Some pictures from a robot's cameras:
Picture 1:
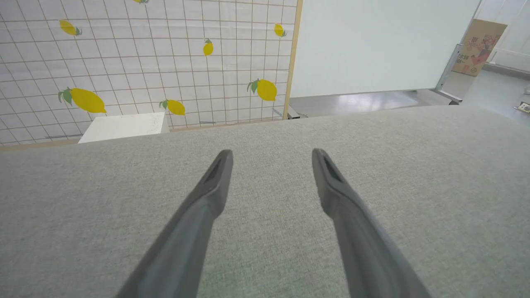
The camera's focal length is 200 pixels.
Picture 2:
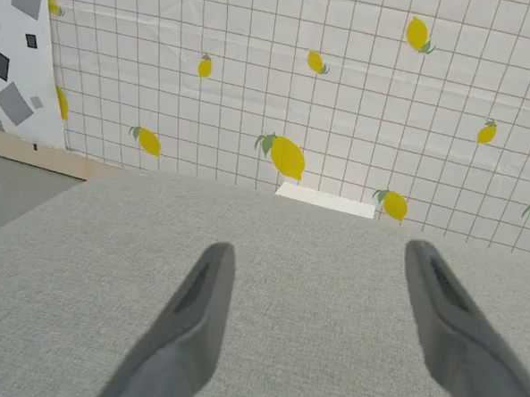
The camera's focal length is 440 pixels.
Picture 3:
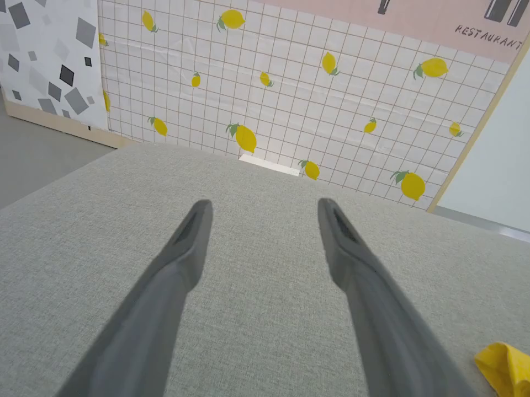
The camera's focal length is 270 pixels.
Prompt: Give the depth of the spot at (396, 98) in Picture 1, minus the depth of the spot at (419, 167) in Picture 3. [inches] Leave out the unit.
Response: 18.0

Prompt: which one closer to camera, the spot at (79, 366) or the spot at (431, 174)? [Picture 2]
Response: spot at (79, 366)

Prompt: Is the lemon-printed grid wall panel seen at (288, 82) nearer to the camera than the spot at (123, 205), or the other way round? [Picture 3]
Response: spot at (123, 205)

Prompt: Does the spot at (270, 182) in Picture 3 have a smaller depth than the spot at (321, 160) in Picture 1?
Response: no

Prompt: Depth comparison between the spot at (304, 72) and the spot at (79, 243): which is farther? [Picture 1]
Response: spot at (304, 72)

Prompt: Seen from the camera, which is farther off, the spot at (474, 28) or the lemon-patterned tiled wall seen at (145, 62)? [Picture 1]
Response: spot at (474, 28)

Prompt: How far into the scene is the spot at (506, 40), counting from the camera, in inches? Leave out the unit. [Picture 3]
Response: 26.6

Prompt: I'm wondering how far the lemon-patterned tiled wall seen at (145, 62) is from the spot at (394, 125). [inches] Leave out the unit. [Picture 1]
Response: 26.6

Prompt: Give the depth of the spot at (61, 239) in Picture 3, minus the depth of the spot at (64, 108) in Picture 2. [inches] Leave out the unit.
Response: -34.3

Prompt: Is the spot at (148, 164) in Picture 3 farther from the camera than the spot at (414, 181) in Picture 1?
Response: yes

